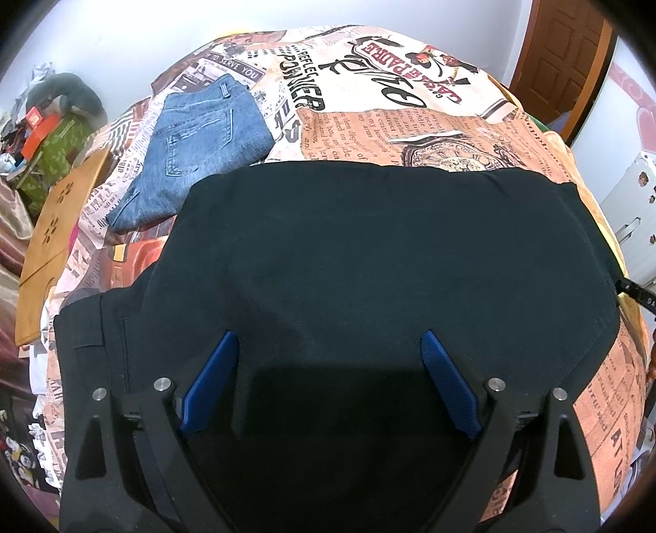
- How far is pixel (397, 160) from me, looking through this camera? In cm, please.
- 22.1cm
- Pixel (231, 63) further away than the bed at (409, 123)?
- Yes
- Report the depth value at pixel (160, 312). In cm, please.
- 13.7cm
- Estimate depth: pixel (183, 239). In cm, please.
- 15.4cm
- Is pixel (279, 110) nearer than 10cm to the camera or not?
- No
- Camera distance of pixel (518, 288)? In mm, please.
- 126mm
